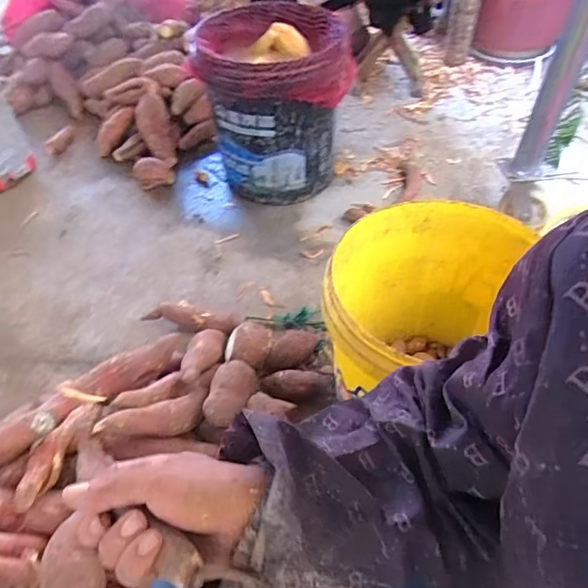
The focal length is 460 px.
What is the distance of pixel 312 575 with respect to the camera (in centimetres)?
27.2

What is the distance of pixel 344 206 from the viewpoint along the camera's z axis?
1.248 metres

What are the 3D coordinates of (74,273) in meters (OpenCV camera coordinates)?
(-0.525, -0.048, 1.136)

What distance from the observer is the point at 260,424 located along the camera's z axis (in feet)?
0.970

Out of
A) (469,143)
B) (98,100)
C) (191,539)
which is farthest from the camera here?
(98,100)

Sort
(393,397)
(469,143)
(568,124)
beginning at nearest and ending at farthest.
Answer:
1. (393,397)
2. (568,124)
3. (469,143)

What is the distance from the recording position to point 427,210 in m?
0.697

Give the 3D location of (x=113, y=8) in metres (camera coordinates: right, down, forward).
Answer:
(-0.632, -0.996, 1.723)

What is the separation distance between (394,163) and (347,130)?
22.0 cm

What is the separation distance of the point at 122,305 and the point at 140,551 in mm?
836

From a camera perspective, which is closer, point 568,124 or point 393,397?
point 393,397

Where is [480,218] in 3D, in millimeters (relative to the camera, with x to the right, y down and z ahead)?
(272, -109, 676)

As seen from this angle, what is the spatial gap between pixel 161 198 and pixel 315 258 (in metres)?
0.476

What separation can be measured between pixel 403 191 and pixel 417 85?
665 millimetres

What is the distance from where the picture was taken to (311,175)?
123.8 centimetres

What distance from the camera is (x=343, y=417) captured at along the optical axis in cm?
34.2

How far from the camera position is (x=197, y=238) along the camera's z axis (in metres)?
1.170

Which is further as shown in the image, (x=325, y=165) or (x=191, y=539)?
(x=325, y=165)

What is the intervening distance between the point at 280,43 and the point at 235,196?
1.247 ft

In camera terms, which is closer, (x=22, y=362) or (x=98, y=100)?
(x=22, y=362)

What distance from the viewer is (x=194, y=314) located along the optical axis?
0.954 metres

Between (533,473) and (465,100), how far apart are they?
66.46 inches

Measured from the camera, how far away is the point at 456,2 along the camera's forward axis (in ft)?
5.200
